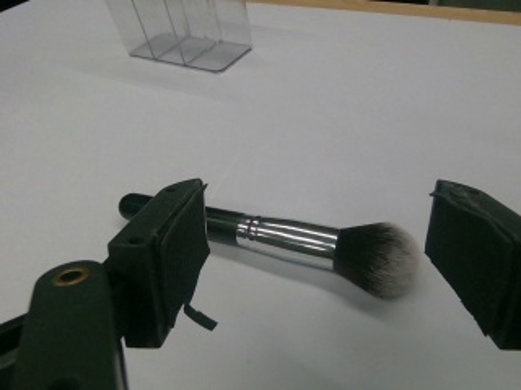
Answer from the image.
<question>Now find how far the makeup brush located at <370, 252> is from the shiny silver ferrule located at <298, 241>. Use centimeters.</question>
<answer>3 centimeters</answer>
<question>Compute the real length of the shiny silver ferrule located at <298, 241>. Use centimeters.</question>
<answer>About 5 centimeters, I think.</answer>
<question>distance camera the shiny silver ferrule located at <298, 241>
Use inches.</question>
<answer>Maybe 6 inches.</answer>
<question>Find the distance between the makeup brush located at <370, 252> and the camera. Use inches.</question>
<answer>Around 6 inches.</answer>
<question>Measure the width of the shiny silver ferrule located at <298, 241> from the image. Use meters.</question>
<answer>Something like 0.02 meters.</answer>
